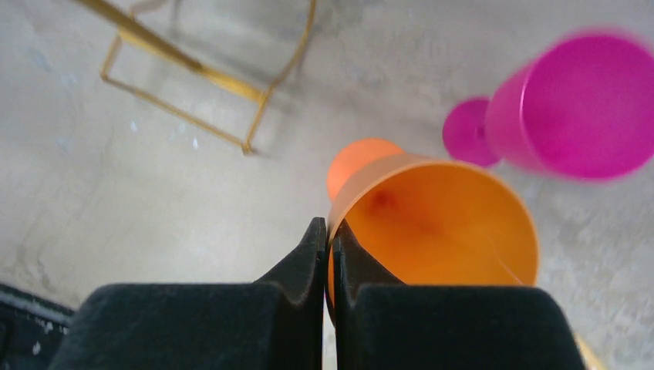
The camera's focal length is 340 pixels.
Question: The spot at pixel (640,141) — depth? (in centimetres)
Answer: 18.5 centimetres

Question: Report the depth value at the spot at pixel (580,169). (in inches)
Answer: 7.7 inches

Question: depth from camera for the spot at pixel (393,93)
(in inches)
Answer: 13.6 inches

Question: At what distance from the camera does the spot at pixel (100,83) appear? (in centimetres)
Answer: 35.8 centimetres

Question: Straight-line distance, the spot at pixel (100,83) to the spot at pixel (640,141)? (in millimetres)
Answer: 466 millimetres

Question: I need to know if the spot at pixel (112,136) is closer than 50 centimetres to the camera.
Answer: yes

